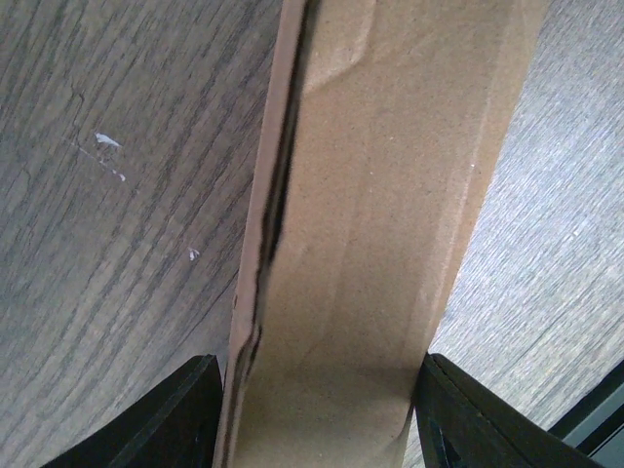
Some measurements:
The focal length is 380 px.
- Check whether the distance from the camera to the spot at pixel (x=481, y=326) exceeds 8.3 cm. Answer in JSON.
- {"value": true}
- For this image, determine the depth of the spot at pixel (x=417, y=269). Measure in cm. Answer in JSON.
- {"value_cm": 8.0}
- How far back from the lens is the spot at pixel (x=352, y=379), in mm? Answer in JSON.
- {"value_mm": 86}
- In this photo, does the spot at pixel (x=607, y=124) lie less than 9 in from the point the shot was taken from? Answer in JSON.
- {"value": true}
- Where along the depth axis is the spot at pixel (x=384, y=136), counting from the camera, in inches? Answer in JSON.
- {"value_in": 2.9}
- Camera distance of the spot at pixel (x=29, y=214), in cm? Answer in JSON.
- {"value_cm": 18.0}
